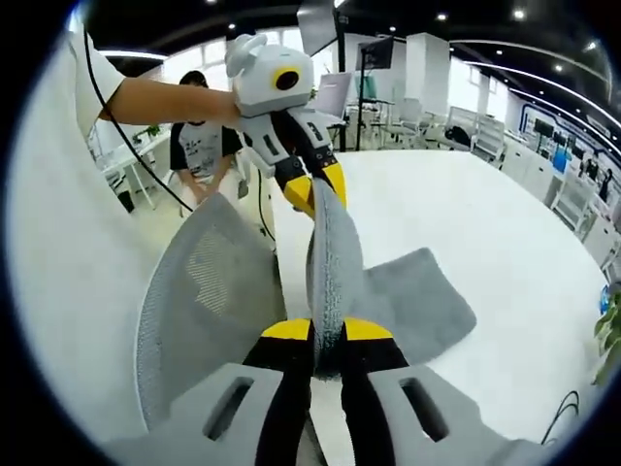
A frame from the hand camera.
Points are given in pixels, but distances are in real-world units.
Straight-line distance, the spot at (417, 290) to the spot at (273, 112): 34.0cm.
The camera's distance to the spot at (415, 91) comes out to 324.6cm.
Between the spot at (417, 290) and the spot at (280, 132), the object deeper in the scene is the spot at (417, 290).
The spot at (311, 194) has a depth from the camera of 17.5cm.
